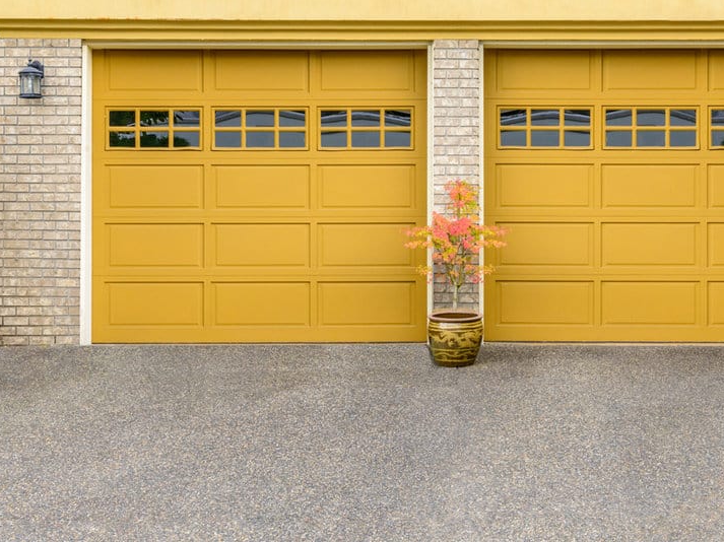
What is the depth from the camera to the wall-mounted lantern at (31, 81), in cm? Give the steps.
Edges: (31, 59), (31, 99)
Actual size parallel to the image plane ≈ 35.0 cm
Size in pixels = 99 − 59 = 40 px
Focal length ≈ 710 px
Distance from the camera = focal length × actual size / size in pixels = 710 × 35.0 / 40 = 621.2 cm
